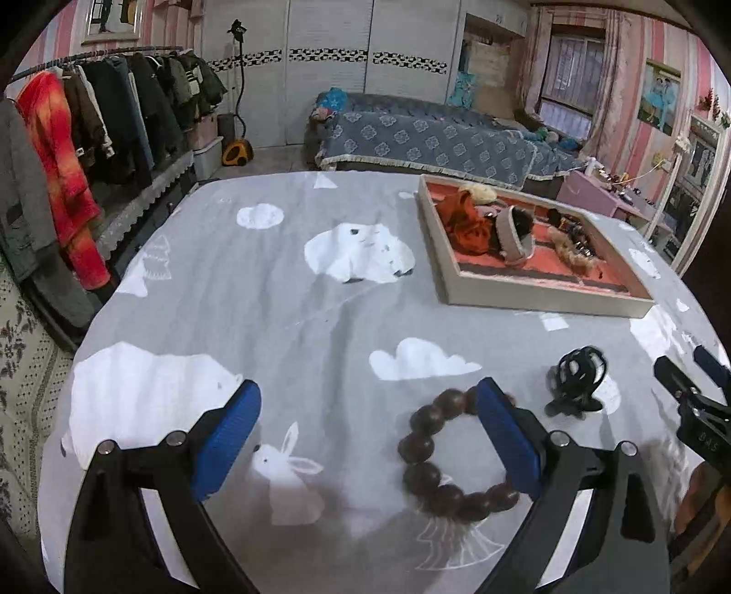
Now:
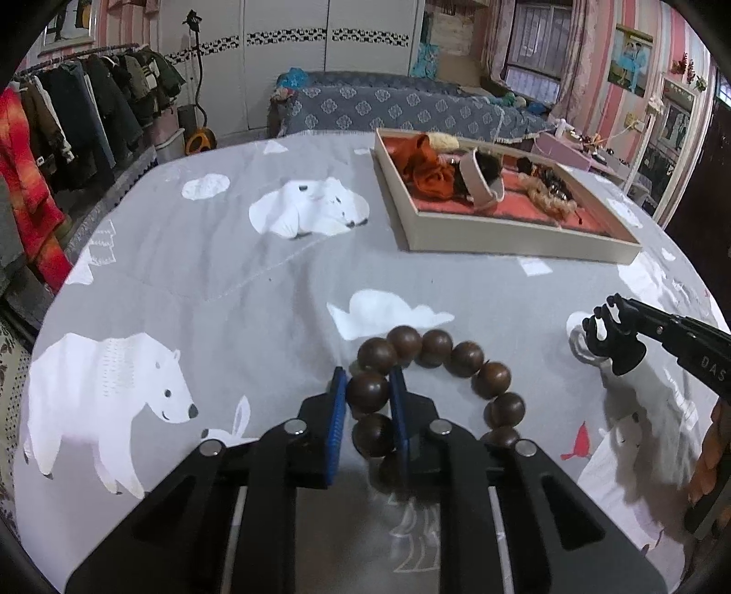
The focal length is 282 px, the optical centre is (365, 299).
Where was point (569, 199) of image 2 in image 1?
[592, 255]
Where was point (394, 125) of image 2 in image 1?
[431, 157]
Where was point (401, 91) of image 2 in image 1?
[439, 122]
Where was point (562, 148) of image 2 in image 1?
[590, 188]
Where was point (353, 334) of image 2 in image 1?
[397, 377]
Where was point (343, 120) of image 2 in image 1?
[382, 147]
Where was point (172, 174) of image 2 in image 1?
[224, 197]
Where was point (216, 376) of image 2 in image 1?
[279, 402]
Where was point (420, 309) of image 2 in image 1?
[454, 359]
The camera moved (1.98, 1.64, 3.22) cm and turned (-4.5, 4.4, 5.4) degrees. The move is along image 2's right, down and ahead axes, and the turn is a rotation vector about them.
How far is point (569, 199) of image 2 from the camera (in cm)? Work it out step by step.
Match in image 1: (592, 255)
Lens distortion: too large to triangulate
Depth ≈ 27.6 cm
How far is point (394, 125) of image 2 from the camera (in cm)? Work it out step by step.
Match in image 1: (431, 157)
Lens distortion: too large to triangulate
Depth ≈ 132.4 cm
